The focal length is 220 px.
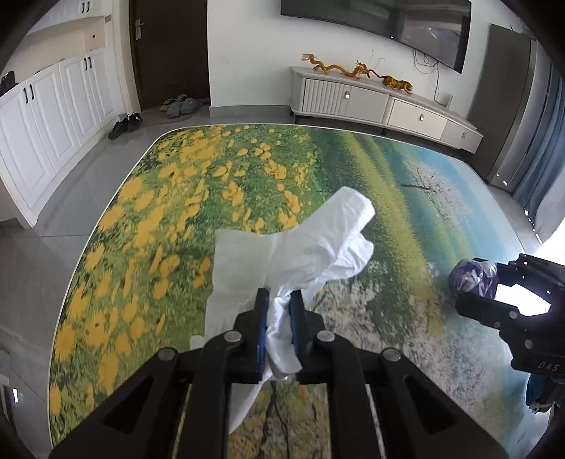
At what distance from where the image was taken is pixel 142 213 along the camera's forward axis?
174 millimetres

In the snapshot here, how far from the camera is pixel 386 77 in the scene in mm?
1114

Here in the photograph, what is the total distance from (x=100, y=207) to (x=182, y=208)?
1.067 meters

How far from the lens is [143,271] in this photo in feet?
0.454

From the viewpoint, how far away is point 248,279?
5.14 inches

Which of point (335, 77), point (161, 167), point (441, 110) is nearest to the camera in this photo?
point (161, 167)

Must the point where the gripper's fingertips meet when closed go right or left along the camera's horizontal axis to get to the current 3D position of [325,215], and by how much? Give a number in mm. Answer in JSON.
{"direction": "right", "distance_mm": 29}

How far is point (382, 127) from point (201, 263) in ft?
5.300

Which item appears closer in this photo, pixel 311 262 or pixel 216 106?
pixel 311 262

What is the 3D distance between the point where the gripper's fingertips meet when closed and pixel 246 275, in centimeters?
2.4

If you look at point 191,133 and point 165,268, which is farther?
point 191,133

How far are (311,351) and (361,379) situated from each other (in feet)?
0.079

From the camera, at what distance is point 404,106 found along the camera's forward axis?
1125mm

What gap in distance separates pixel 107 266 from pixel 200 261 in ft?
0.288

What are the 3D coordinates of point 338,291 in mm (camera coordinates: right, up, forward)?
(39, -36, 138)

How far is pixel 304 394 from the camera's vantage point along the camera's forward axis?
0.097 m

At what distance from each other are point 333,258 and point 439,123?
1859mm

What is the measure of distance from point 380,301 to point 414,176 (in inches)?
7.66

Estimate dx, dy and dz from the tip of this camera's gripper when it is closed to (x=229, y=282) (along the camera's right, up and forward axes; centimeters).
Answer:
(-3.1, 0.7, 0.1)

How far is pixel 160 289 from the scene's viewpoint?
0.131 meters

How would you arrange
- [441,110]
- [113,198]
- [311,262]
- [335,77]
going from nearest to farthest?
[311,262]
[113,198]
[335,77]
[441,110]

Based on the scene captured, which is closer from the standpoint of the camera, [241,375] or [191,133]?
[241,375]

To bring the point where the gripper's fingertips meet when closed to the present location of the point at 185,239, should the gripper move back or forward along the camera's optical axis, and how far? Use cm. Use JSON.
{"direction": "forward", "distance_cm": 2.8}

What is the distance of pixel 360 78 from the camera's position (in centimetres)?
113.5

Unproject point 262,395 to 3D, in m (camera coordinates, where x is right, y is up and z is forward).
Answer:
(-0.009, -0.087, 0.096)

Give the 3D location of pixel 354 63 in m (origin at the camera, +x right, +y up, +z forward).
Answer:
(0.525, 1.224, 1.084)

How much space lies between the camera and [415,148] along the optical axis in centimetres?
29.4
